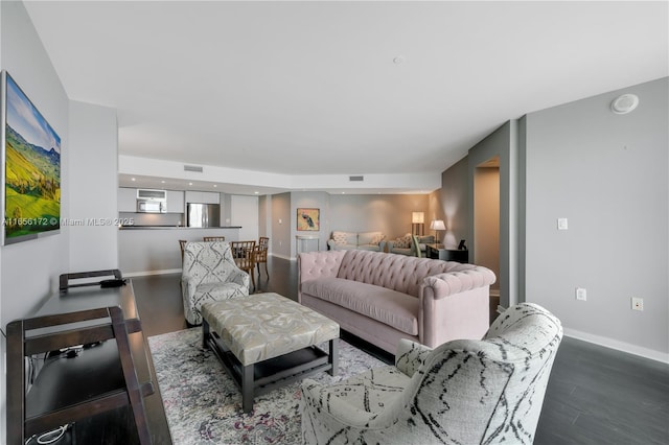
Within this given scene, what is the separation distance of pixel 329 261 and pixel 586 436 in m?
2.79

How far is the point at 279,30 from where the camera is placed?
70.1 inches

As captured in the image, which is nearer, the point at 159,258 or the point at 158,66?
the point at 158,66

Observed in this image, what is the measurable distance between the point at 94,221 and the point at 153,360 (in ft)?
4.95

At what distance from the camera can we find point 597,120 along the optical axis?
2834mm

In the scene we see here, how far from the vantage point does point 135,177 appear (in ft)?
17.9

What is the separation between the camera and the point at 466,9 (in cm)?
159

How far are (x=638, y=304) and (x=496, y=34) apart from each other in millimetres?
2906

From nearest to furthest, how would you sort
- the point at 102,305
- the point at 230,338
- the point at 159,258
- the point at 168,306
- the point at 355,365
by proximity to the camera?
the point at 102,305, the point at 230,338, the point at 355,365, the point at 168,306, the point at 159,258

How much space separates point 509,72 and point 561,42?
1.35ft

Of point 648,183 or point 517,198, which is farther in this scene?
point 517,198

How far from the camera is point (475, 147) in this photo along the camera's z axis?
15.5 ft

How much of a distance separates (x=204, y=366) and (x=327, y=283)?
1.51 m

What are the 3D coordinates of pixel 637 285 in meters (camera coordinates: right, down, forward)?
(2.97, 0.62, 2.62)

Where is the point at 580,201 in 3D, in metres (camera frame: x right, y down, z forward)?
(2.71, -0.24, 2.94)

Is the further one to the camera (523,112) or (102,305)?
(523,112)

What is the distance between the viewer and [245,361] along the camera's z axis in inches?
67.7

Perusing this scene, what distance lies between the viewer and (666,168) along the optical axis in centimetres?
248

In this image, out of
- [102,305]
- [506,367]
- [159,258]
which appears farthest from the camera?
[159,258]

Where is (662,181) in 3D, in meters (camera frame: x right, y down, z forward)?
(3.07, -0.39, 2.50)

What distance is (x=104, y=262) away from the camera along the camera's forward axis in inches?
108

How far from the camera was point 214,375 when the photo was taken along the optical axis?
220cm

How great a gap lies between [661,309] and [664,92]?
2029 mm
